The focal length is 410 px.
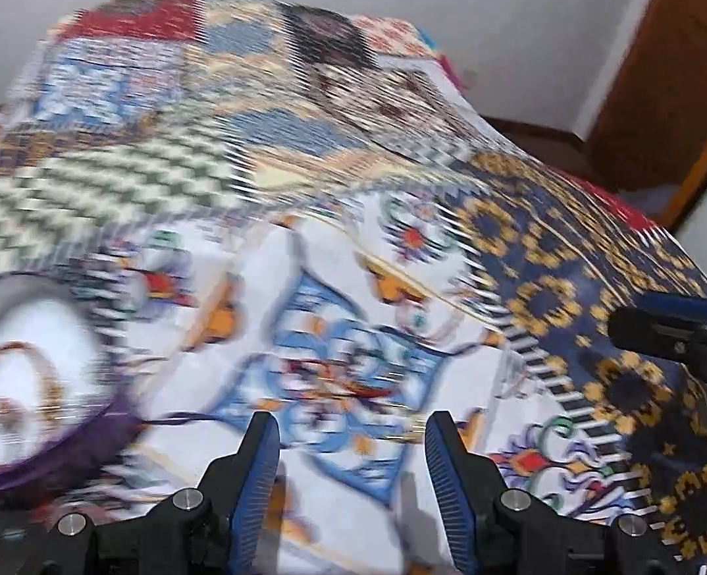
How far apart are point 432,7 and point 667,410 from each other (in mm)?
1633

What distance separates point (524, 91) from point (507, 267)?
1.917 meters

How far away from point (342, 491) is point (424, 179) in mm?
195

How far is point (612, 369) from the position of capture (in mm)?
161

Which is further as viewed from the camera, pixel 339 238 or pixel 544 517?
pixel 339 238

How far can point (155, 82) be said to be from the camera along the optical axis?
1.499 feet

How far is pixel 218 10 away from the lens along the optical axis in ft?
1.858

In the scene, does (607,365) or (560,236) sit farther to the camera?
(560,236)

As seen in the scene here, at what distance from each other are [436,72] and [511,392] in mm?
647

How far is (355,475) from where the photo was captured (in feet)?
0.490

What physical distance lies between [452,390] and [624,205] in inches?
9.54

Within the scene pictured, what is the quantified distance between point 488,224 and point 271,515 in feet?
0.691

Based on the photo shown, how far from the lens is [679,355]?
0.371 ft

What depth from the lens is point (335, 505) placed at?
139 millimetres

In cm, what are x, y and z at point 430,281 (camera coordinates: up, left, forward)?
(0.4, -4.2, 21.9)

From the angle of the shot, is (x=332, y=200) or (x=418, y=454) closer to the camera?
(x=418, y=454)

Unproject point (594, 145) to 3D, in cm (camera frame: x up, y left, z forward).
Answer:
(80.3, -130.6, 183.2)

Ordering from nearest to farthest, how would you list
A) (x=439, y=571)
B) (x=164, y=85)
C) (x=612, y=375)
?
(x=439, y=571) → (x=612, y=375) → (x=164, y=85)

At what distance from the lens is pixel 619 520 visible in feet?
0.197

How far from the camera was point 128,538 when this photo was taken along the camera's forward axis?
61mm

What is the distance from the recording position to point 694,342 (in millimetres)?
104

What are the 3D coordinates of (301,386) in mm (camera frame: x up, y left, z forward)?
(-44, 23, 176)

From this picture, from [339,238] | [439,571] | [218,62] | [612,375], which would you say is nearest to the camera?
[439,571]
